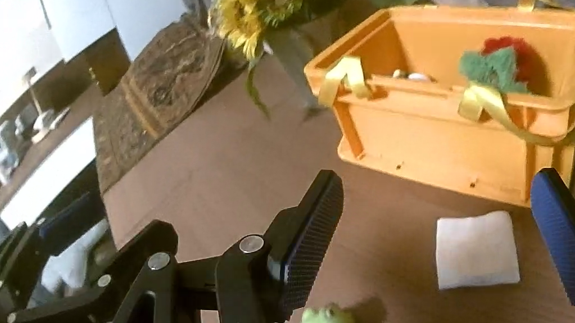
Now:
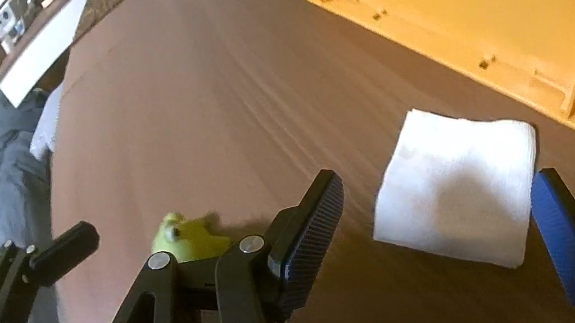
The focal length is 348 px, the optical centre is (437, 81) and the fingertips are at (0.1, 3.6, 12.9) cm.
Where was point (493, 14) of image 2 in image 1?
[472, 159]
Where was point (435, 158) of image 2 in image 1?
[460, 240]
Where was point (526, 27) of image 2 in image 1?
[492, 163]
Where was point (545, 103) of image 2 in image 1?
[510, 198]
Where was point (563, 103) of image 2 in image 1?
[520, 195]
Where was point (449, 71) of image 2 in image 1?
[452, 192]
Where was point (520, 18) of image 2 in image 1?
[488, 159]
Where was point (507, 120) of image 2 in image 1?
[493, 211]
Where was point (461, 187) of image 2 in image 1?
[478, 250]
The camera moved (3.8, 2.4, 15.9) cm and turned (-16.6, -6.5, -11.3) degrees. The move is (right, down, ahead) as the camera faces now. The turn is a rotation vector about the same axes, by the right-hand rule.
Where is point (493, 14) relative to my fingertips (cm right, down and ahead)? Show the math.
Same point in image 1: (472, 159)
Lens distortion: too large to triangulate
Depth by eye: about 18.7 cm
Right of the camera = (x - centre x) * depth / focal length = (493 - 437) * 18.7 / 348 = 3.0 cm
Down from the camera = (y - centre y) * depth / focal length = (14 - 81) * 18.7 / 348 = -3.6 cm
From the fingertips = (right, down, depth) - fingertips = (3.0, -3.6, 18.7) - (0.1, 3.6, 12.9) = (2.9, -7.2, 5.8) cm
Between the fingers? no
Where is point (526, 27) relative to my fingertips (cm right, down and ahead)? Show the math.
Same point in image 1: (492, 163)
Lens distortion: too large to triangulate
Depth by eye: about 17.7 cm
Right of the camera: about 4.7 cm
Down from the camera: about -2.8 cm
From the fingertips = (right, down, depth) - fingertips = (4.7, -2.8, 17.7) - (0.1, 3.6, 12.9) = (4.6, -6.4, 4.8) cm
Between the fingers? no
